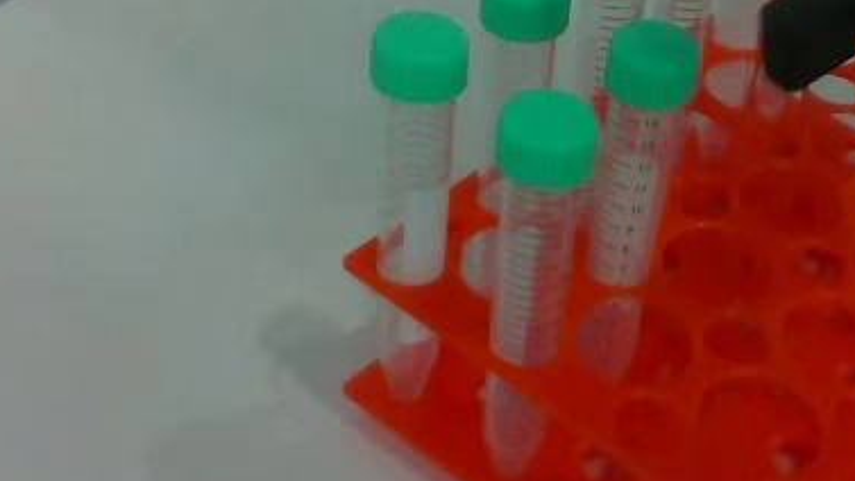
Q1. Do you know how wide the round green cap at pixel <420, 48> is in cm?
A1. 1.9 cm

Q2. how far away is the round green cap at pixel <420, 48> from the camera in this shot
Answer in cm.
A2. 27.5 cm

